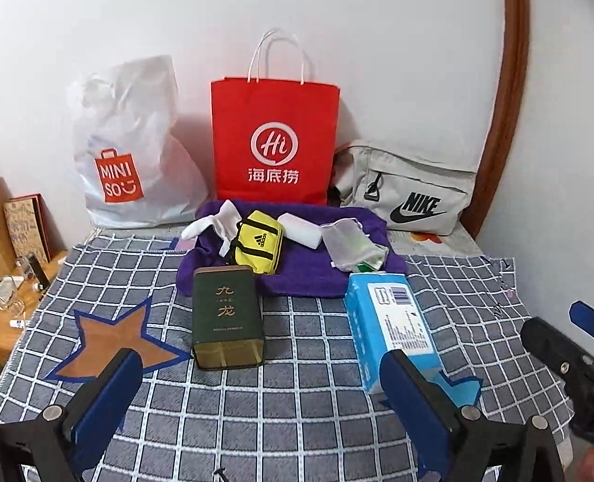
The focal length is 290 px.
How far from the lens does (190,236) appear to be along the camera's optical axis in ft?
1.459

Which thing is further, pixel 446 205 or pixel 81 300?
pixel 446 205

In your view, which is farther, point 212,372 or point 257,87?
point 257,87

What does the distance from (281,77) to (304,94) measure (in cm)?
12.9

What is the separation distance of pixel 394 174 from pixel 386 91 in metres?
0.209

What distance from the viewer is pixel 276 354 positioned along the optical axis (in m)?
0.339

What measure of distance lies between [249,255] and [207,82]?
1.283 ft

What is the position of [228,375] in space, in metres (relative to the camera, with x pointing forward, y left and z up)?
(0.305, 0.079, -0.157)

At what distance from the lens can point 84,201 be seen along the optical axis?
0.626 meters

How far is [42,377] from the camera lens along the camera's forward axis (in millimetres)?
226

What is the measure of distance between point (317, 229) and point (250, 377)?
27.1 cm

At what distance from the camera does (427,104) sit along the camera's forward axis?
1.985ft

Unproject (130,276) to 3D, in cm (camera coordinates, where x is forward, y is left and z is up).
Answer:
(40.9, 26.9, -5.3)

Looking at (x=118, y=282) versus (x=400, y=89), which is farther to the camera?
(x=400, y=89)

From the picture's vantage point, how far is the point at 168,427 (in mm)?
237

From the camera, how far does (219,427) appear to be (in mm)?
248

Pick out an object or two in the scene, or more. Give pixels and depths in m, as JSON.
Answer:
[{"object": "white bag", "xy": [124, 155], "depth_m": 0.394}, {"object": "whole checked blanket", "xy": [289, 413], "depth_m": 0.277}, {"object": "purple cloth", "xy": [313, 277], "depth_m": 0.412}, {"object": "green box", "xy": [225, 315], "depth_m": 0.303}]

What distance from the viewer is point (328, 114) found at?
1.599 ft
